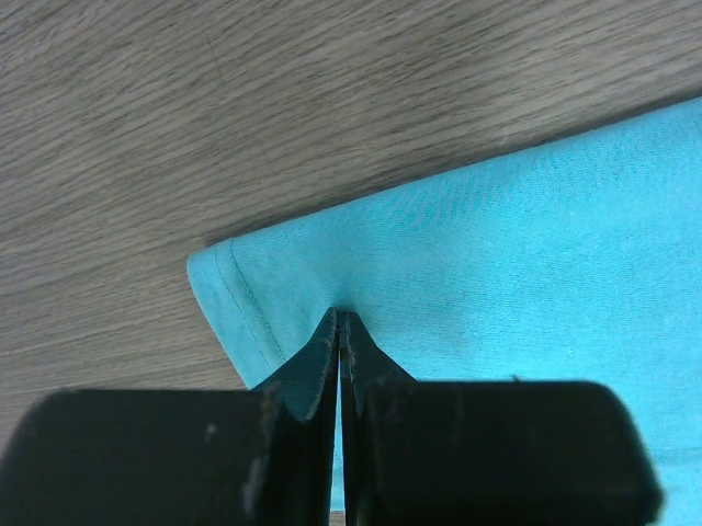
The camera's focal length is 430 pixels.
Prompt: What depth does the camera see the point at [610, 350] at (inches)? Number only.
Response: 5

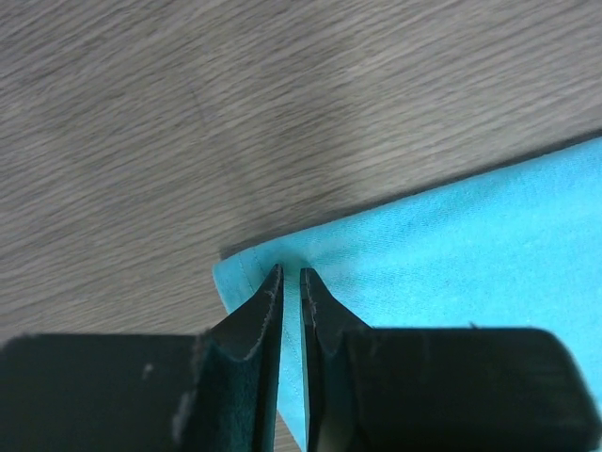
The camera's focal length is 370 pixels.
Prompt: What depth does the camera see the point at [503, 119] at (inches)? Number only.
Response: 5

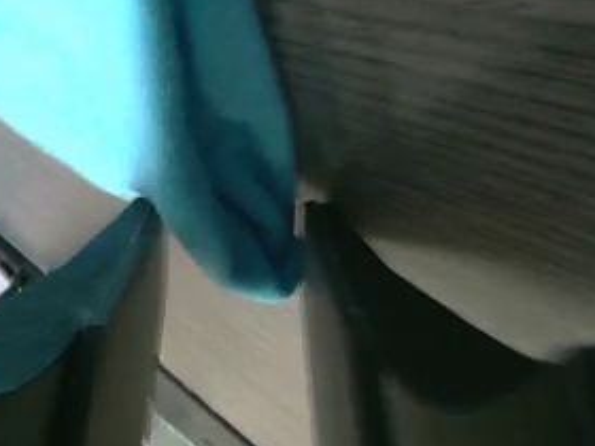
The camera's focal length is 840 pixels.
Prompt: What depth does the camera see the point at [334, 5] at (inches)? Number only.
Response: 4

